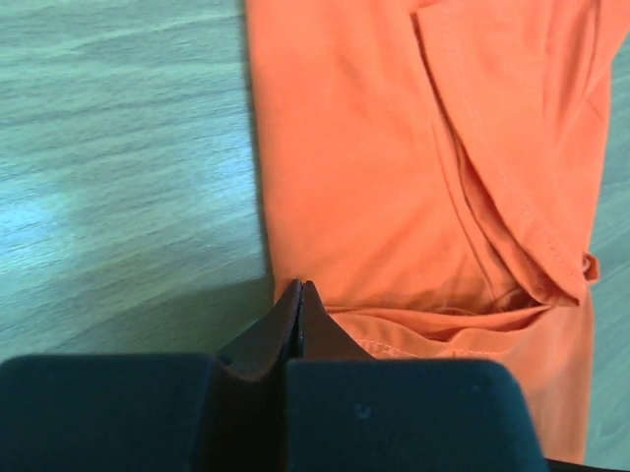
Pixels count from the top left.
**Question:** How far away from the viewer does the spot at pixel column 370, row 47 sit?
Options: 15.4 cm | 9.0 cm
**Answer:** 15.4 cm

**Question:** Distance of the spot at pixel column 259, row 283 from the lens?
Options: 15.2 cm | 10.1 cm
**Answer:** 15.2 cm

**Question:** the spot at pixel column 491, row 19 or the spot at pixel column 243, row 212 nearer to camera
Options: the spot at pixel column 243, row 212 | the spot at pixel column 491, row 19
**Answer:** the spot at pixel column 243, row 212

**Question:** Is it the case that the spot at pixel column 368, row 182 is closer to the camera than the spot at pixel column 493, row 307?
Options: Yes | No
**Answer:** Yes

**Question:** Give me the depth of the spot at pixel column 411, row 21.
Options: 11.6 cm | 32.9 cm | 23.2 cm | 16.4 cm
**Answer:** 16.4 cm

**Question:** How far is the spot at pixel column 491, row 19 away from the spot at pixel column 259, row 283?
Options: 28.9 cm | 16.1 cm
**Answer:** 16.1 cm

